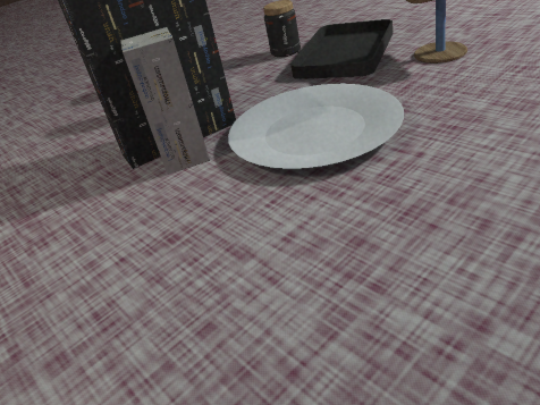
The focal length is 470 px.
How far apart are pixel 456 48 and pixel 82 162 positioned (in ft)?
2.28

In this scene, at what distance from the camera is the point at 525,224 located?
0.48 meters

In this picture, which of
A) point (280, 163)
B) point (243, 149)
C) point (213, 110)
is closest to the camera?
point (280, 163)

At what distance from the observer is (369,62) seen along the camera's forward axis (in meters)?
0.84

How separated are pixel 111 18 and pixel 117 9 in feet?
0.05

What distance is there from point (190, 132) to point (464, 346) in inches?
17.70

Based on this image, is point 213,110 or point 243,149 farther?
point 213,110

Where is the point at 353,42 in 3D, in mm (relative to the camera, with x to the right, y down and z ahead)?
(177, -342, 996)

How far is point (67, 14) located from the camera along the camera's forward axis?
1.971 feet

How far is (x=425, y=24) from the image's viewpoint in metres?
1.01

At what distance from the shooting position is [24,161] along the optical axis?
2.745ft

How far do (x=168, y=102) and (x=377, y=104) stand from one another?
31.7cm

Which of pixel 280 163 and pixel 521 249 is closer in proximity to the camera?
pixel 521 249

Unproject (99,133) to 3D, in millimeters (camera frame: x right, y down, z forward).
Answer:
(-327, -132, 875)

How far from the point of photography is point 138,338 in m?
0.45

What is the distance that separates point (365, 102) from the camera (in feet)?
2.43

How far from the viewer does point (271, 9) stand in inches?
37.62
